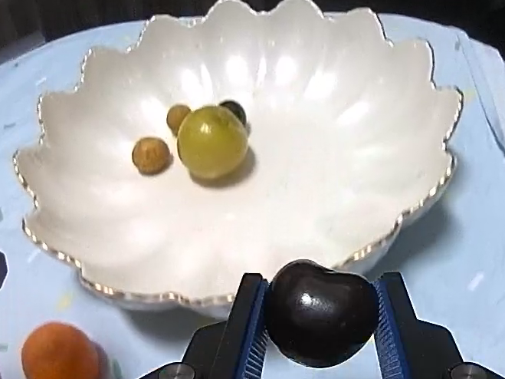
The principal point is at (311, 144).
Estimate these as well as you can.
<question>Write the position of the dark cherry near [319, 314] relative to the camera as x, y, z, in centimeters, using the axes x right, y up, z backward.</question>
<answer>(0.0, -3.6, -10.6)</answer>
